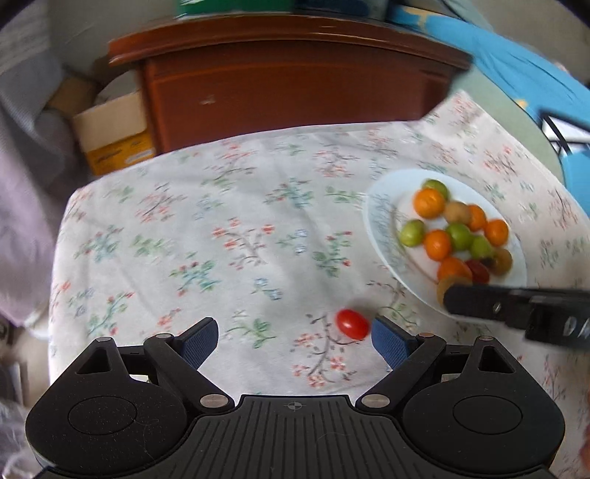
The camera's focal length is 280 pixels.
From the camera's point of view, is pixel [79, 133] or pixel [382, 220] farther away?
pixel [79, 133]

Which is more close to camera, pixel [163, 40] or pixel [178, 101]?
pixel [163, 40]

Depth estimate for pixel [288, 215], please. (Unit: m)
0.263

